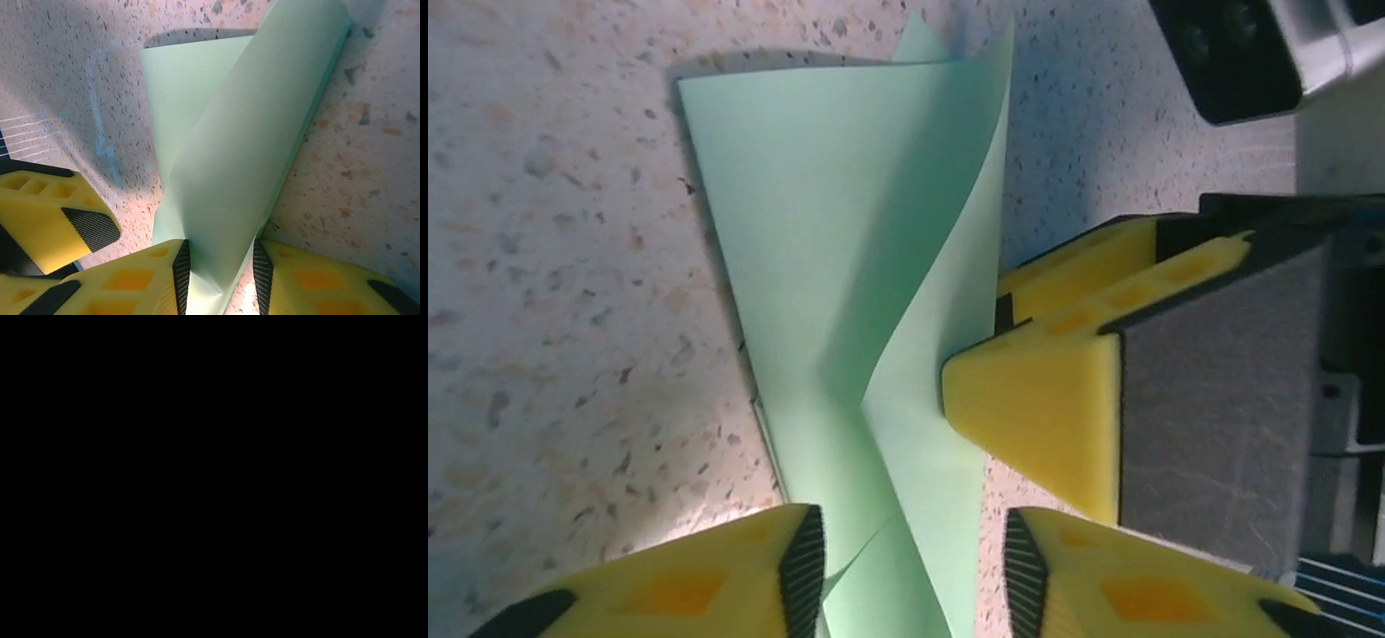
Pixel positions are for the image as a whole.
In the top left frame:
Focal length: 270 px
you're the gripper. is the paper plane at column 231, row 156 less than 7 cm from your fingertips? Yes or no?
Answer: Yes.
